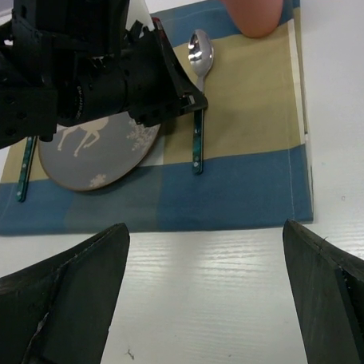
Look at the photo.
Q: how far the grey plate @ [91, 151] from gripper fingers
Answer in cm. Answer in JSON.
A: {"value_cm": 36.0}
